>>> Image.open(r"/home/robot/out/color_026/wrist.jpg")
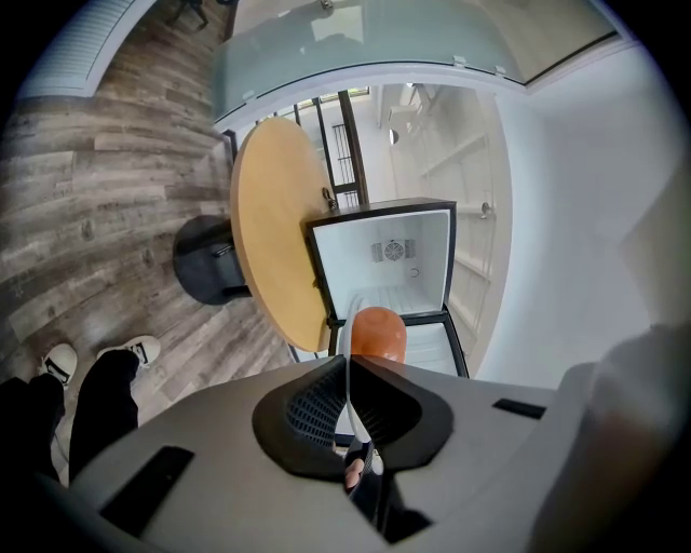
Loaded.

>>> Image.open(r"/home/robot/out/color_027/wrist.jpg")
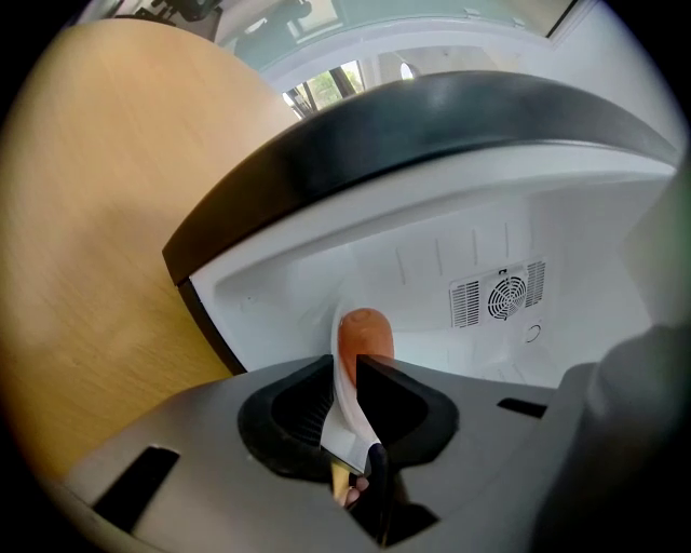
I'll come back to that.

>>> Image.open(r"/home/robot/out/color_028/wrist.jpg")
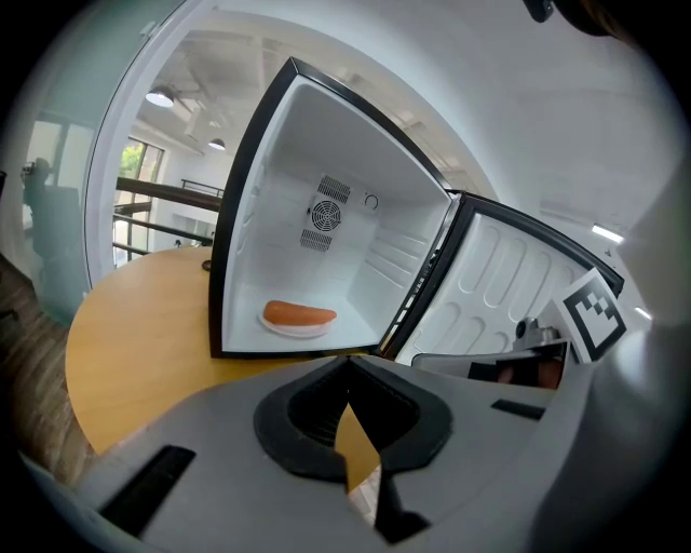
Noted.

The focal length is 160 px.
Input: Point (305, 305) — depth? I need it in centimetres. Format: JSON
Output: {"answer_cm": 44.6}
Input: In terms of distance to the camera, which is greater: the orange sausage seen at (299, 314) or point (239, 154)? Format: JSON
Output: {"answer": "orange sausage seen at (299, 314)"}
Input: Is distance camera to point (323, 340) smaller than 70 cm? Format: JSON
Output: {"answer": true}
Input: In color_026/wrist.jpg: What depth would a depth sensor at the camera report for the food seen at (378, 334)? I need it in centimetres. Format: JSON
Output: {"answer_cm": 11.9}
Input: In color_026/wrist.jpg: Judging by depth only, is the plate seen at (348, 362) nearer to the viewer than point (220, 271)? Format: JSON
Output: {"answer": true}
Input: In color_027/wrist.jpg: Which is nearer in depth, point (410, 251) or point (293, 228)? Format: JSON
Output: {"answer": "point (293, 228)"}
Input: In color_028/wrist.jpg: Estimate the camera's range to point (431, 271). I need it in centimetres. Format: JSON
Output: {"answer_cm": 34.4}
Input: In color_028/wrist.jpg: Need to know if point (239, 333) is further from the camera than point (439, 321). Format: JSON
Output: {"answer": false}
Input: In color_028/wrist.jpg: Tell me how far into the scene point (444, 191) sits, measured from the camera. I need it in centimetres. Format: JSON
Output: {"answer_cm": 30.3}
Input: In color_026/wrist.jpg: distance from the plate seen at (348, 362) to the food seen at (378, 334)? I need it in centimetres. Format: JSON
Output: {"answer_cm": 3.2}
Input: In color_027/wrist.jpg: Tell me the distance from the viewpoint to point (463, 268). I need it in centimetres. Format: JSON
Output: {"answer_cm": 22.2}
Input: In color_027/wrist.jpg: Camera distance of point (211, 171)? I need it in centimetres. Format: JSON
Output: {"answer_cm": 11.5}
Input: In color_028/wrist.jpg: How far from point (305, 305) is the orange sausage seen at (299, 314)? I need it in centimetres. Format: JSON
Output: {"answer_cm": 10.1}
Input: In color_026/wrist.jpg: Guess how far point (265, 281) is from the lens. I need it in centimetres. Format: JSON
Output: {"answer_cm": 31.6}
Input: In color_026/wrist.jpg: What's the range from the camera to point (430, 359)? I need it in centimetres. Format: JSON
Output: {"answer_cm": 46.2}
